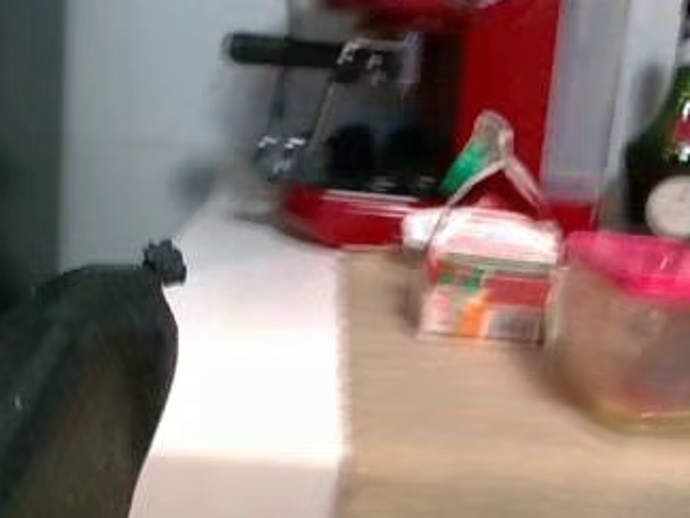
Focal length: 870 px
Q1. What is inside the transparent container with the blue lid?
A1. The lid is pink, not blue.

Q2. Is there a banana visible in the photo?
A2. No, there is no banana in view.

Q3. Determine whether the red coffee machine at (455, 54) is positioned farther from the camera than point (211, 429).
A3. Yes.

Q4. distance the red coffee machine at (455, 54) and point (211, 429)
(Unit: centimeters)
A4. 42.4

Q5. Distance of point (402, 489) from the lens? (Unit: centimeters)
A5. 31.2

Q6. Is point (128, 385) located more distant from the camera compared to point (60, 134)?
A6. No.

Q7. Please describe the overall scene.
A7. The photo shows a somewhat blurry countertop with a white section beside a wood-toned section. Kitchen items stand towards the back and right, including a red machine, a small package, a clear container and part of a green bottle. A dark object, possibly part of the gripper, occupies the lower left.

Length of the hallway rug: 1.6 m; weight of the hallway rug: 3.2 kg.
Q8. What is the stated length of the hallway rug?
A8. 1.6 m

